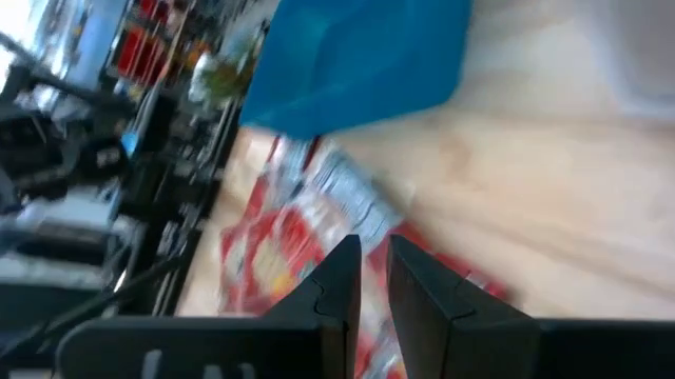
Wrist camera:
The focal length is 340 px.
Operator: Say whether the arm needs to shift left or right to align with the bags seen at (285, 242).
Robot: Pretty sure it's left.
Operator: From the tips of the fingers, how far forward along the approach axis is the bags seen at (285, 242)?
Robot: 16.9 cm ahead.
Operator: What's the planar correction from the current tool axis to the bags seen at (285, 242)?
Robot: Move the gripper 5.9 cm left and 9.2 cm down.
